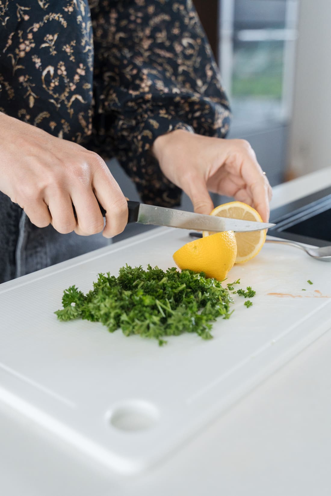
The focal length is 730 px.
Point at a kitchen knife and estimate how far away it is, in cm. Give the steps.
Pixel: (187, 218)
Opposite edges: (103, 211), (275, 225)
Span in the image = √((275 − 103)² + (225 − 211)²) = 173 px
True span ≈ 14.0 cm
Depth = focal length × true span / span in the image = 730 × 14.0 / 173 = 59.1 cm
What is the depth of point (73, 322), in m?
0.52
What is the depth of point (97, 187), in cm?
53.6
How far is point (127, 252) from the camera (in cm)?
63.9
